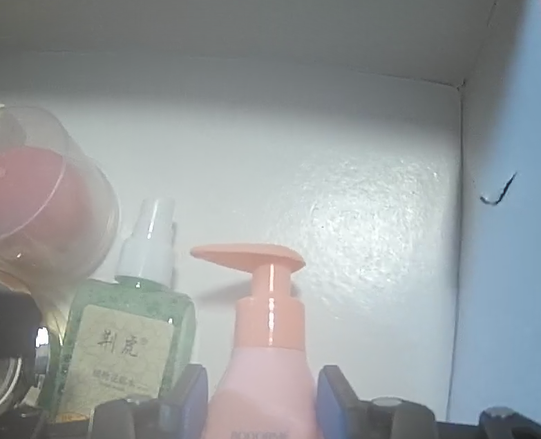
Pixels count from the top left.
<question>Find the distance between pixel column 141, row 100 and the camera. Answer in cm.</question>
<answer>25.4</answer>
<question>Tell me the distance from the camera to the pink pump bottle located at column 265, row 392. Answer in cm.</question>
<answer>13.7</answer>
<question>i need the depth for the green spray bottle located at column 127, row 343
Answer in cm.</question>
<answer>18.1</answer>
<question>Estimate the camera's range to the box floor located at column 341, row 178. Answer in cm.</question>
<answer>23.3</answer>
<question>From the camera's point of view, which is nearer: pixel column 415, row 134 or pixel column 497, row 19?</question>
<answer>pixel column 497, row 19</answer>
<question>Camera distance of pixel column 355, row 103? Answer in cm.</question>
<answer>24.8</answer>
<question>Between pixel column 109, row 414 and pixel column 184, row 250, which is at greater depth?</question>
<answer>pixel column 184, row 250</answer>
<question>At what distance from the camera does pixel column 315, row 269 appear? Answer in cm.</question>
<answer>21.8</answer>
